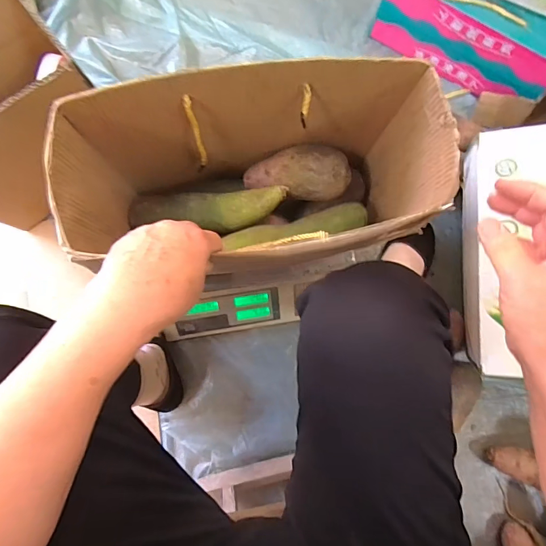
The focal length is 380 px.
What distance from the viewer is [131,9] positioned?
2.485 feet

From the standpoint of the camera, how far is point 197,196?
0.504 meters

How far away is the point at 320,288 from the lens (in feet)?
1.037

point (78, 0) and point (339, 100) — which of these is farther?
point (78, 0)

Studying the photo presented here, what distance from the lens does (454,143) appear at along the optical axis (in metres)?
0.354

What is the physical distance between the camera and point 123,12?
2.478 feet

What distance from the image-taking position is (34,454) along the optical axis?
209mm

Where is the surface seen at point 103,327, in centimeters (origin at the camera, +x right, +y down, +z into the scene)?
(-9.8, 3.1, 22.1)

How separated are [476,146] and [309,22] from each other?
0.453 m

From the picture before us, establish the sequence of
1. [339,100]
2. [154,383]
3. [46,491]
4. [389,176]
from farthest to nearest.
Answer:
1. [154,383]
2. [389,176]
3. [339,100]
4. [46,491]

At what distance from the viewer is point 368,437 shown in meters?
0.285

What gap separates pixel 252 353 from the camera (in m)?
0.676

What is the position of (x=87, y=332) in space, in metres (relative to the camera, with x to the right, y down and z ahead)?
(-0.107, 0.034, 0.220)

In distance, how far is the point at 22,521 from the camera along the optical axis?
0.689ft

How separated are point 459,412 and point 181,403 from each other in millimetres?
466

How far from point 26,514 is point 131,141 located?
367 mm

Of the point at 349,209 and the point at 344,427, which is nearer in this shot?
the point at 344,427

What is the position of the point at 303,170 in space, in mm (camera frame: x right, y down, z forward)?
(40, -131, 489)

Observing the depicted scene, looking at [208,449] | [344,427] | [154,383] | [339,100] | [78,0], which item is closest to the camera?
[344,427]

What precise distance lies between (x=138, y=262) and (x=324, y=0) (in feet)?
2.606

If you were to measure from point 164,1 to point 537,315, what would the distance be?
0.865 meters

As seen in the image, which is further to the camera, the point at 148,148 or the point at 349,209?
the point at 349,209

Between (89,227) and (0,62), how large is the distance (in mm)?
372
